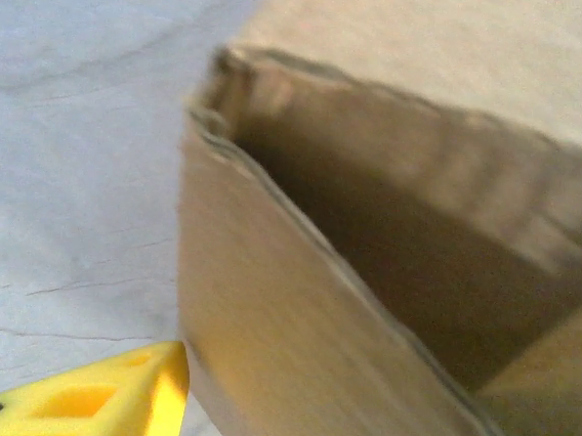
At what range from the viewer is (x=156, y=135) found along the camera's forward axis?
209mm

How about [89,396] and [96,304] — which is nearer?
[89,396]

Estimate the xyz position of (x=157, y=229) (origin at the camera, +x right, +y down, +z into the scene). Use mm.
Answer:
(-63, 6, 192)

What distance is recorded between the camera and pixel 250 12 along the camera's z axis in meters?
0.25

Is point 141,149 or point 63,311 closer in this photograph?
point 63,311

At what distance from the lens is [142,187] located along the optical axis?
0.647 feet

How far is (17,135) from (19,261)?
6.3 centimetres

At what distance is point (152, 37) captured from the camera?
0.23 m

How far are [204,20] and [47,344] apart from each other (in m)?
0.20

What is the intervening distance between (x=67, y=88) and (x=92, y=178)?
5.3 centimetres

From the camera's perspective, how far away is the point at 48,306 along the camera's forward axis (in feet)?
0.55

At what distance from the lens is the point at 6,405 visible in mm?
64

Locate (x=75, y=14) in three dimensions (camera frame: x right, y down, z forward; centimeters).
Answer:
(-12.1, -11.4, 22.2)

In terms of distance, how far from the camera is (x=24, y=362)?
0.16 meters

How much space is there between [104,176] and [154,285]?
5.9cm

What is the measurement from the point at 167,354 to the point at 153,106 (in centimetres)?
16.4

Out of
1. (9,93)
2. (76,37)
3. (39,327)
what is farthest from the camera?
(76,37)

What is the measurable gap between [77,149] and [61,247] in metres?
0.05

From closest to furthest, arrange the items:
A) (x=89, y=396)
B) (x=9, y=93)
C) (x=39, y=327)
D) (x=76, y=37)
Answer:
(x=89, y=396) < (x=39, y=327) < (x=9, y=93) < (x=76, y=37)

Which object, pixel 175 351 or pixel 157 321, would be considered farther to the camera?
pixel 157 321

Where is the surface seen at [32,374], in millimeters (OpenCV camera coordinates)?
(-102, 62, 159)

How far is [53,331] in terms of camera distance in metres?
0.17

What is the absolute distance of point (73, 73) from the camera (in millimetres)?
209
